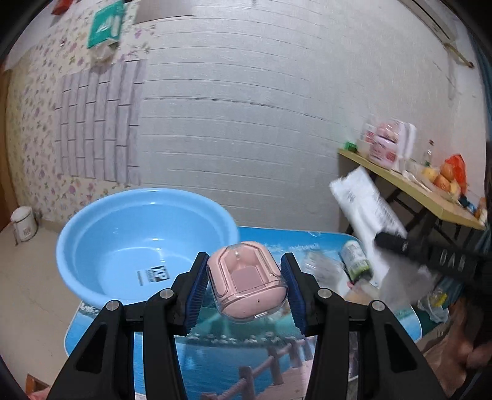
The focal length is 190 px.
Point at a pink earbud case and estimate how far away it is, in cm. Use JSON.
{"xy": [246, 284], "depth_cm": 9.3}
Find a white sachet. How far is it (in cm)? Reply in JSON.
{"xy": [365, 200], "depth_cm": 19.1}
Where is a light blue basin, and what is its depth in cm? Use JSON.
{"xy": [101, 242], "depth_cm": 25.0}
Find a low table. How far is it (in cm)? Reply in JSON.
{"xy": [215, 347], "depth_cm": 18.1}
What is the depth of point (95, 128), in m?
0.64
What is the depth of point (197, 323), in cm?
20.9
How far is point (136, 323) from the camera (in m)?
0.06
